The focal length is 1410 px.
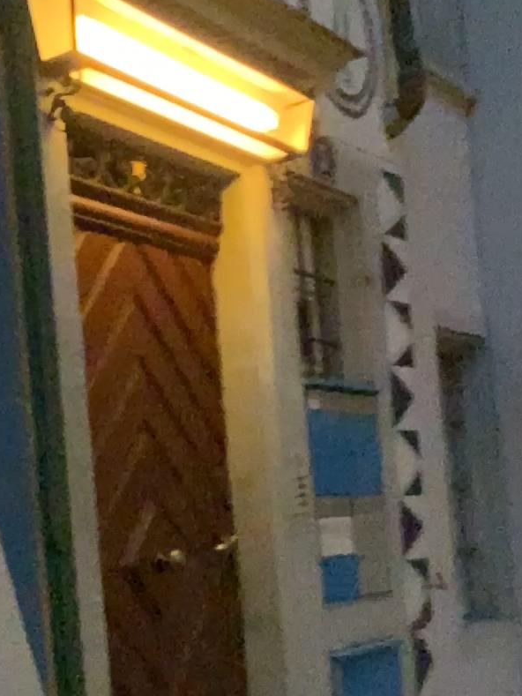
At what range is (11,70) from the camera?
3.47 m

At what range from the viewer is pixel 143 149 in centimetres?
450

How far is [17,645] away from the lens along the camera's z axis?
127 inches

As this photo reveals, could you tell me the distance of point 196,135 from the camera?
4.54 meters

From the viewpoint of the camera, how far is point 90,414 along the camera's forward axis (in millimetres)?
4025

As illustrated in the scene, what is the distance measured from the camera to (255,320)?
4.88m
